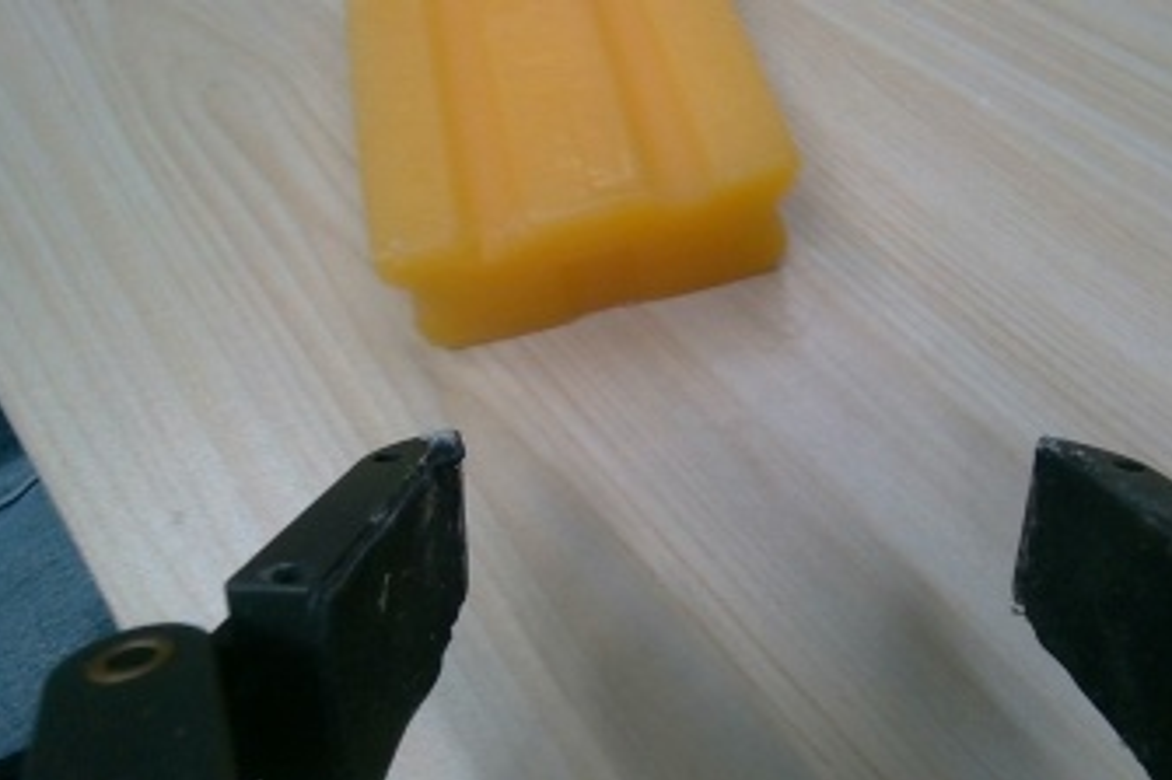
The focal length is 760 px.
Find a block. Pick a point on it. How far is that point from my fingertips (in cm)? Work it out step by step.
Where the fingertips would meet: pixel (727, 463), depth ≈ 11.2 cm
Block: pixel (565, 148), depth ≈ 12.4 cm
Ahead = object depth − fingertip depth = 12.4 − 11.2 = 1.2 cm
Right of the fingertips ≈ -2.5 cm
Down from the fingertips ≈ -5.1 cm
Distance = √(ahead² + right² + down²) = √(1.2² + (-2.5)² + (-5.1)²) = 5.8 cm
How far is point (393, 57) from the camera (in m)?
0.14
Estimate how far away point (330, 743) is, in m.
0.07
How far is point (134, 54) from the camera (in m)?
0.20
